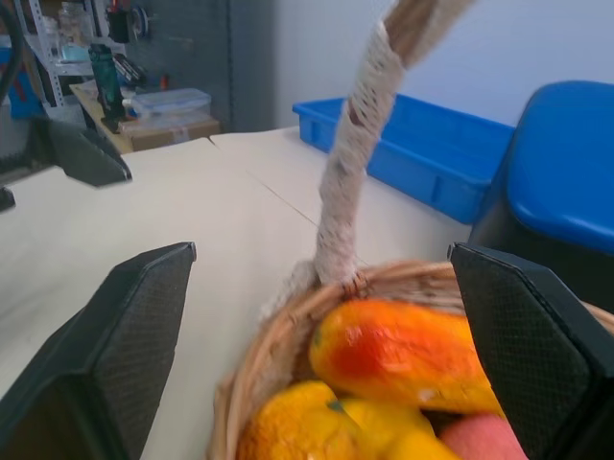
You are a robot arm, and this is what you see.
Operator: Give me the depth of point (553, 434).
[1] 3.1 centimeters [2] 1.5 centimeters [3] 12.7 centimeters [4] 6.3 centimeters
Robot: [4]
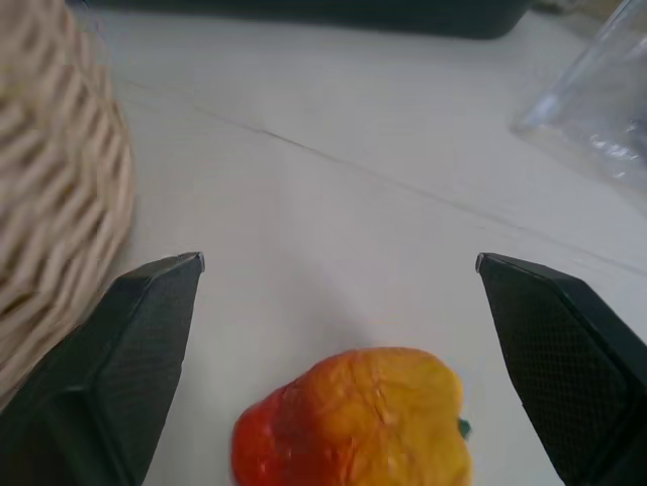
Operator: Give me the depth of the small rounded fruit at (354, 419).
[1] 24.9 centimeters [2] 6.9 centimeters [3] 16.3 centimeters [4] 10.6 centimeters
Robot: [4]
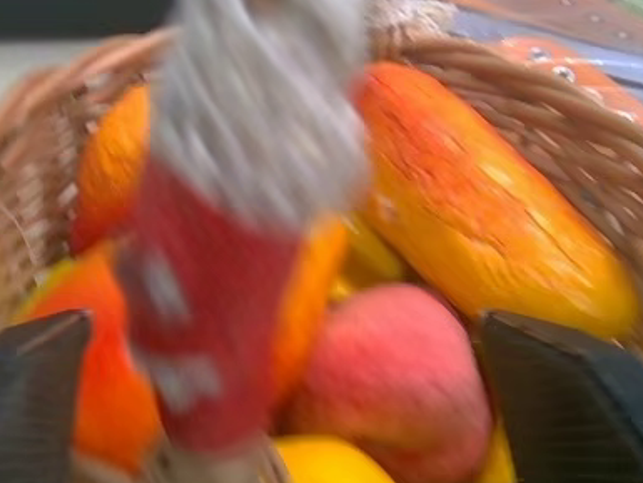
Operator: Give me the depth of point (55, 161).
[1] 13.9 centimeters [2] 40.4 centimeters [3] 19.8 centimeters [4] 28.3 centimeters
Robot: [3]
